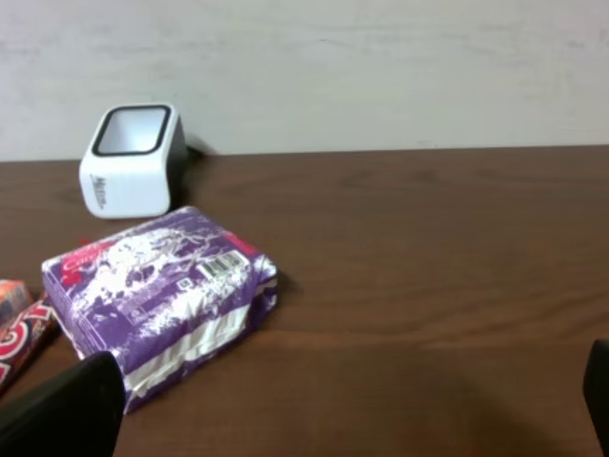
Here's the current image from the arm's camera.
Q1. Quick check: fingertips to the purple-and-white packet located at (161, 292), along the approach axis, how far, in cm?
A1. 16.5 cm.

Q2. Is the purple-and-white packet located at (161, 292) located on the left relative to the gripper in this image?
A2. yes

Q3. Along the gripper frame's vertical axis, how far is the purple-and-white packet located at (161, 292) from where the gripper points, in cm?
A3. Move 8.5 cm down.

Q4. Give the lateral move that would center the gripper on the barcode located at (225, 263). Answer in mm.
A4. For the barcode located at (225, 263): 81 mm left.

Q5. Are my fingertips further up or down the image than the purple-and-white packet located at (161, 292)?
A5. The fingertips are further down in the image.

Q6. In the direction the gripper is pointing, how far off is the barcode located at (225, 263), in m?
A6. 0.196 m from the fingertips.

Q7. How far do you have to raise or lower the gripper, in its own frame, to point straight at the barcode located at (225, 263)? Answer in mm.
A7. Shift 82 mm down.

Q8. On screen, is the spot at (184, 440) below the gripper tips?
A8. Yes.

